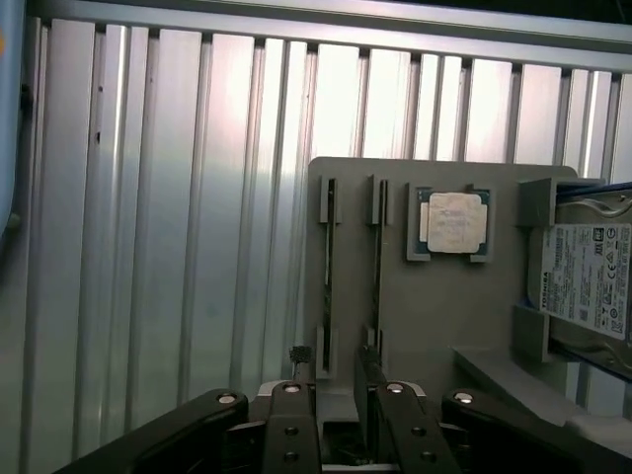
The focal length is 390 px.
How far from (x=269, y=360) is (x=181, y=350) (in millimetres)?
68

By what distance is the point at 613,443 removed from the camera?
6.40 inches

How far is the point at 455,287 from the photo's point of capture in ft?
0.971

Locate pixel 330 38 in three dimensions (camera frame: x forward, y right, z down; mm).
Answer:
(296, 12, -156)

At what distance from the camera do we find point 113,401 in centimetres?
29.7

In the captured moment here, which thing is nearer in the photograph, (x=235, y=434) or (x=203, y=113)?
(x=235, y=434)

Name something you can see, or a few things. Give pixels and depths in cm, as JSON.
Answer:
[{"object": "square silvery processor", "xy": [454, 221], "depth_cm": 28.2}, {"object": "labelled rectangular hard drive", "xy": [589, 266], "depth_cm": 22.8}, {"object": "ribbed aluminium worktop", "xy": [149, 248], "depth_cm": 29.5}, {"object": "flat matte grey tray", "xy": [434, 316], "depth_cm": 29.6}]

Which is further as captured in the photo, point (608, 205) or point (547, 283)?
point (547, 283)

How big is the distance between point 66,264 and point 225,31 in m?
0.215

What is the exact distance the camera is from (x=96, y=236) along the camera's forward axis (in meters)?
0.294

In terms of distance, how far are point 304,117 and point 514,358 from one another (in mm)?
248

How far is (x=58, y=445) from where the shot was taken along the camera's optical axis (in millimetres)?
296

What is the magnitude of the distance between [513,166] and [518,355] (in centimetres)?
14.7

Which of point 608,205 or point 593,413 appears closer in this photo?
point 608,205

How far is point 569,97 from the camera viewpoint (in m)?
0.304

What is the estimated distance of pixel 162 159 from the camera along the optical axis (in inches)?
11.59

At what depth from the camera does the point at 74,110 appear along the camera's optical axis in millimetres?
292

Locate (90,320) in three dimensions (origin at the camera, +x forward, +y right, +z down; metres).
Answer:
(0.295, -0.172, 0.060)
